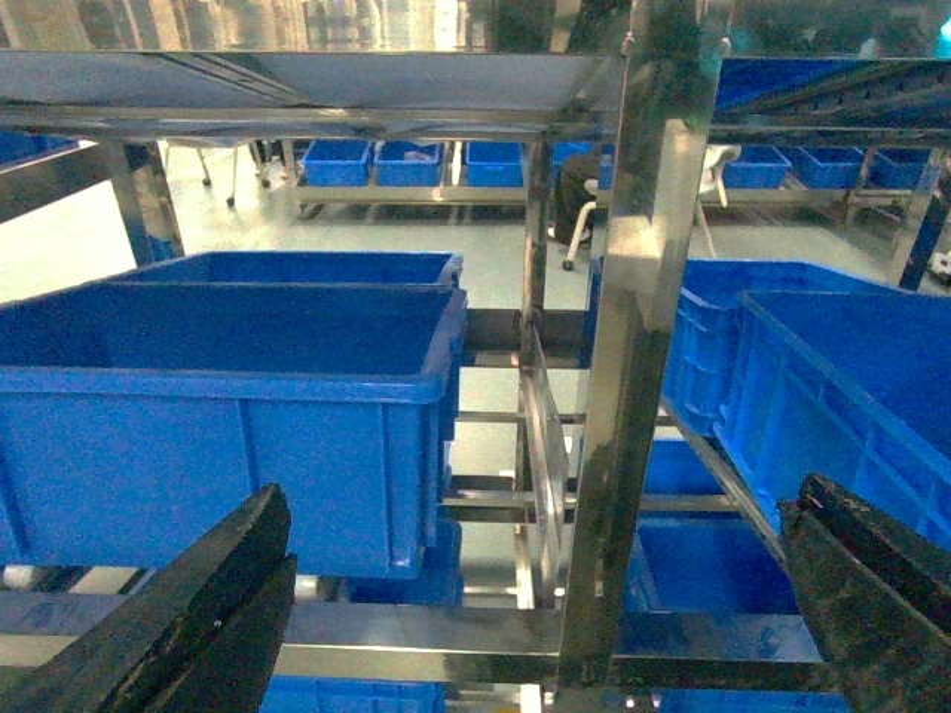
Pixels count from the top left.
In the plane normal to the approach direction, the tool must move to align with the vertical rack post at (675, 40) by 0.063 m to the right and 0.063 m up.
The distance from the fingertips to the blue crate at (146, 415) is 0.407 m.
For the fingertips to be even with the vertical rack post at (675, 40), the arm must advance 0.182 m.
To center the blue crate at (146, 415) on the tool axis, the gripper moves 0.249 m to the left and 0.171 m down.
